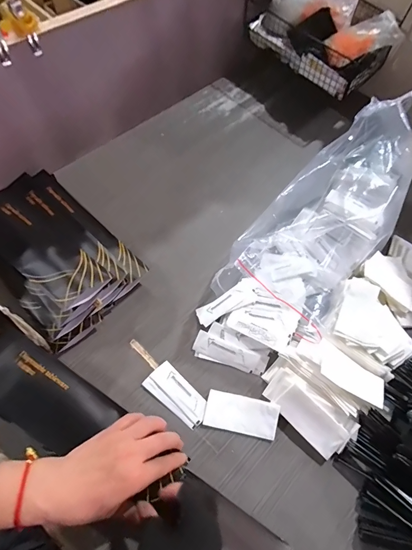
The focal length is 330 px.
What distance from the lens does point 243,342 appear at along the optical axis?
1.544 feet

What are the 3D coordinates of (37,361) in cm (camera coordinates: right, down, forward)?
(-20.1, 10.6, 41.7)

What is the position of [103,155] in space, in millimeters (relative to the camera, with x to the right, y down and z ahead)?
(-182, -214, 633)

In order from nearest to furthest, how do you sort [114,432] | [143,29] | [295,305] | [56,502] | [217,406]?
[56,502] < [114,432] < [217,406] < [295,305] < [143,29]

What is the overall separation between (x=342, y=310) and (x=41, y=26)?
0.555 m

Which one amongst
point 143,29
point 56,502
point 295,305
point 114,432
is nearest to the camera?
point 56,502

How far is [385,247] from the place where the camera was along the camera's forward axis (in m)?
0.551

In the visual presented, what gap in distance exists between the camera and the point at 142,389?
45.1 cm

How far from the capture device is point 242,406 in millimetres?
435

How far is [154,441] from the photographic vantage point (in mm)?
360

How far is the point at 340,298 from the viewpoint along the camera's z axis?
1.565ft

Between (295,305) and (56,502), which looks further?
(295,305)

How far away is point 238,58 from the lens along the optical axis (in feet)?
2.487

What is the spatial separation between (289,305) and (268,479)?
0.769 ft

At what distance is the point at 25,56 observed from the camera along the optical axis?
48.6 centimetres

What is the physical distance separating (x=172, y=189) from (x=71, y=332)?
0.961ft

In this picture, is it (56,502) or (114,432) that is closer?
(56,502)

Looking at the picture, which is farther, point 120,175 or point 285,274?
point 120,175

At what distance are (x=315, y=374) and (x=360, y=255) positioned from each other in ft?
0.668

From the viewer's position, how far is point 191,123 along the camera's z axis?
2.268 ft

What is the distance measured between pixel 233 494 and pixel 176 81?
2.356 ft

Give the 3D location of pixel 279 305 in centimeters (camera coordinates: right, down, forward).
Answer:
(11.2, 4.7, 48.7)

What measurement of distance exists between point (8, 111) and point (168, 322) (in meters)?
0.410
